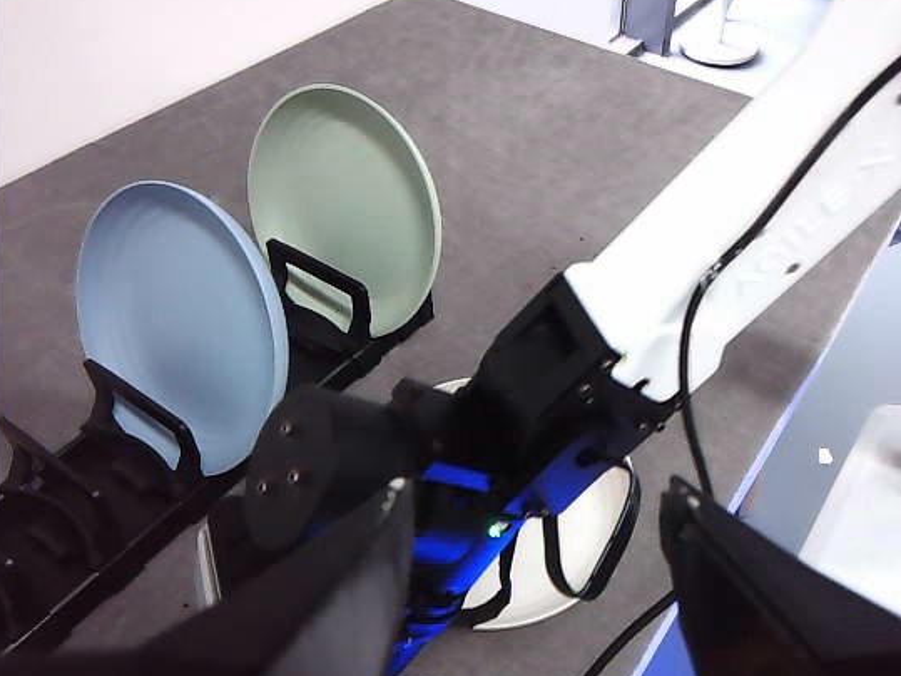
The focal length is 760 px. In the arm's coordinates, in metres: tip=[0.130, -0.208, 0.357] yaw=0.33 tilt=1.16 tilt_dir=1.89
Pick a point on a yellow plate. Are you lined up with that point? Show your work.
Yellow plate: at (522, 603)
Going straight down, the gripper lands: below the picture
Gap right in the picture ~ -0.004 m
Gap up in the picture ~ 0.163 m
Picture right, in the arm's axes = (cos(yaw), sin(yaw)) = (cos(0.33), sin(0.33)) = (0.946, 0.324)
Picture up, in the arm's axes = (-sin(yaw), cos(yaw)) = (-0.324, 0.946)
Move = gap right * picture right + gap up * picture up = -0.004 * (0.946, 0.324) + 0.163 * (-0.324, 0.946) = (-0.057, 0.153) m
Target = tip + move = (0.130, -0.208) + (-0.057, 0.153) = (0.073, -0.055) m
Length of the move = sqrt((-0.057)**2 + 0.153**2) = 0.163 m
Lined up (within 0.02 m)? 0.163 >= 0.02, so no
